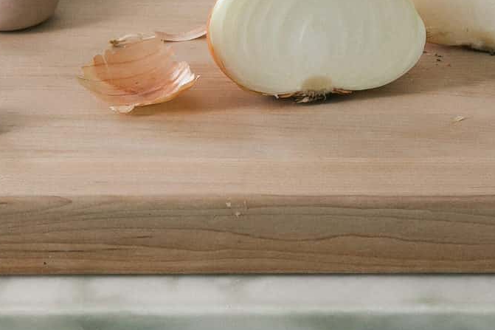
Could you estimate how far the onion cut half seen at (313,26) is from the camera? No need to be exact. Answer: 954mm
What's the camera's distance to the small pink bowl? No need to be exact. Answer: 1004mm
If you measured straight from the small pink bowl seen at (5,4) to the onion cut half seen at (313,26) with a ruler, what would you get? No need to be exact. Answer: 164mm
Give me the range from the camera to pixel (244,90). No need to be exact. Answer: 968mm
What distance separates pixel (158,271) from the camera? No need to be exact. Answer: 915mm
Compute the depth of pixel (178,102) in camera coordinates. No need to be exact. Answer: 957mm
